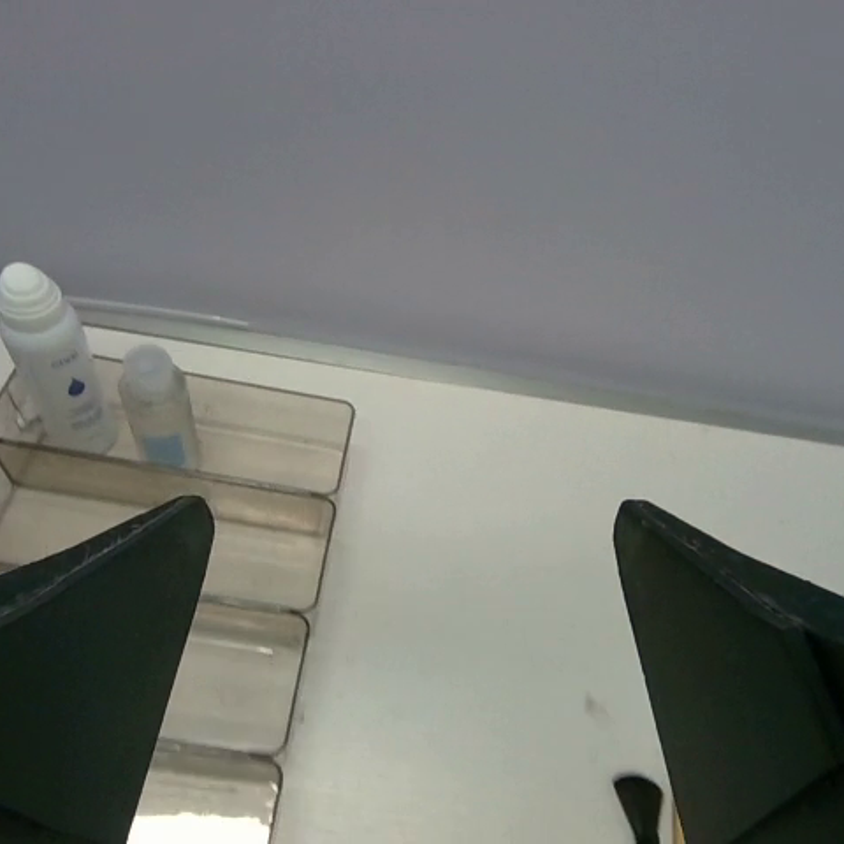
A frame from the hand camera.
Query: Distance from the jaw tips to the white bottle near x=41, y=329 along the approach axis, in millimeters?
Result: 211 mm more.
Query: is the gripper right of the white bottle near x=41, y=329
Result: yes
